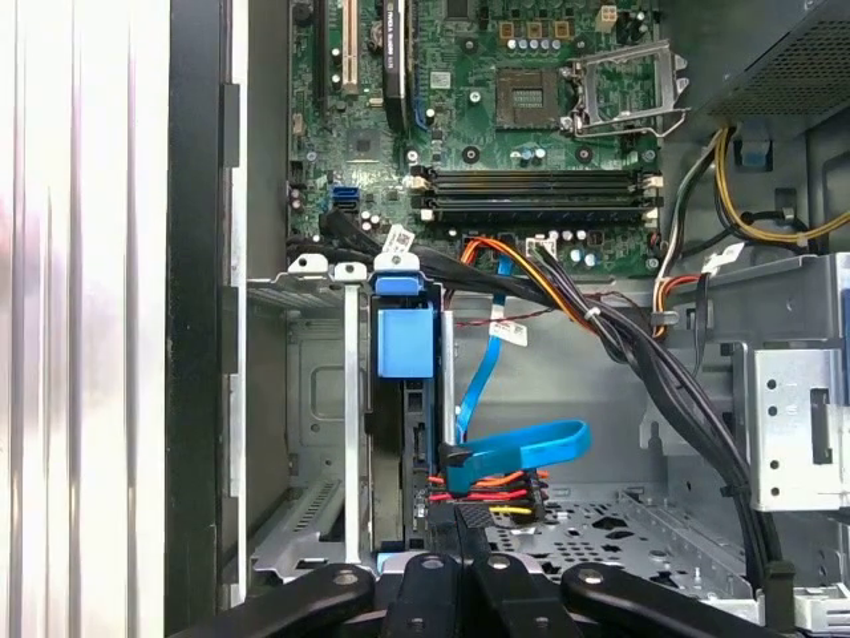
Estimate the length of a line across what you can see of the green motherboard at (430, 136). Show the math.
True size: about 24.2 cm
Endpoints: (291, 136), (655, 138)
Apparent size = sqrt((655 - 291)^2 + (138 - 136)^2) = 364 px
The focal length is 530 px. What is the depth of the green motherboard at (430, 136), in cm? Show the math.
Distance = focal length * true size / apparent size = 530 * 24.2 / 364 = 35.2 cm
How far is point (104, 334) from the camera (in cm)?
36.1
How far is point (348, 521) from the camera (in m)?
0.203
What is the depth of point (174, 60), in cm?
18.9
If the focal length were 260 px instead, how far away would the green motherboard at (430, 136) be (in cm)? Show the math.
Distance = focal length * true size / apparent size = 260 * 24.2 / 364 = 17.3 cm
